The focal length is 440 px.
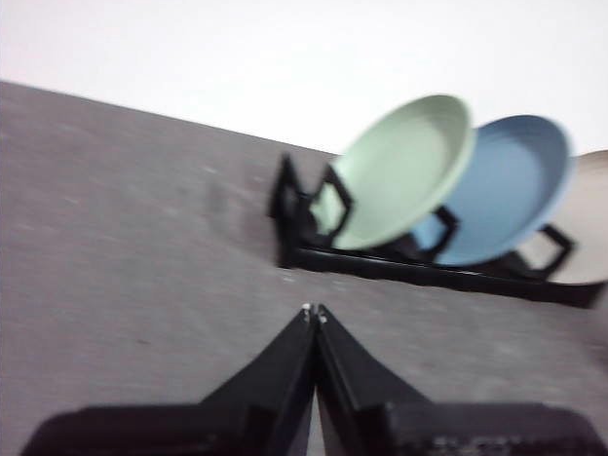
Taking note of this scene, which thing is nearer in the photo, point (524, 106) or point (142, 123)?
point (142, 123)

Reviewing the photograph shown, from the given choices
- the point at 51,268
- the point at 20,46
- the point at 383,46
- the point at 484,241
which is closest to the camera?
the point at 51,268

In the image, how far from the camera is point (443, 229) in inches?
18.20

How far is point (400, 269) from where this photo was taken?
1.491 feet

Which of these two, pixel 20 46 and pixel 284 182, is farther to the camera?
pixel 20 46

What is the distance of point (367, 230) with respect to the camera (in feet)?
1.480

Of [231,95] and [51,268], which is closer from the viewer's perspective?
[51,268]

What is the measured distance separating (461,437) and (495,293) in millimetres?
487

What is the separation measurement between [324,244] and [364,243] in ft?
0.141

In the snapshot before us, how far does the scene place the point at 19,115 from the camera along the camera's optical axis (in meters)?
0.551

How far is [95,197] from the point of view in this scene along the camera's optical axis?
432 mm

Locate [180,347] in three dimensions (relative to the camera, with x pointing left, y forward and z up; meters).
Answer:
(0.082, 0.298, -0.080)

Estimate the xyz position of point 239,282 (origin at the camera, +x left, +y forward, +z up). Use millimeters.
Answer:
(55, 378, -46)

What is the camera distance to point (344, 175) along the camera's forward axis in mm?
551

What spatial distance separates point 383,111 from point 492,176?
31.7 centimetres

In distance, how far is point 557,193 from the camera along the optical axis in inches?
15.98

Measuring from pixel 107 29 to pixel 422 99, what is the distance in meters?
0.459

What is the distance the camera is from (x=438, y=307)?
43.6 cm

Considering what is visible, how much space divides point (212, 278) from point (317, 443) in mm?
163

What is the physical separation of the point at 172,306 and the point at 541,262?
42.9cm

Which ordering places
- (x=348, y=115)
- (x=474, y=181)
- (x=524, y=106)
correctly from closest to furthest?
(x=474, y=181)
(x=348, y=115)
(x=524, y=106)

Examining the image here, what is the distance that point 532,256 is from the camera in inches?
21.37

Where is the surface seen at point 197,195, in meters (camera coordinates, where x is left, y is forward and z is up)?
(0.119, 0.499, 0.037)
